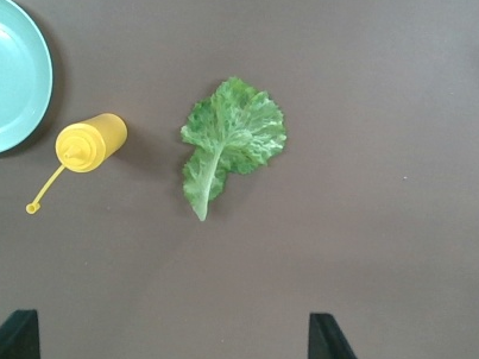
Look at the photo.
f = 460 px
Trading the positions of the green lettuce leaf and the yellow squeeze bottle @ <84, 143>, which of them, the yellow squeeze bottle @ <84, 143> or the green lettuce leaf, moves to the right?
the yellow squeeze bottle
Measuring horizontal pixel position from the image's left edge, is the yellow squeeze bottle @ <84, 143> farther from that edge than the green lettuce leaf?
no
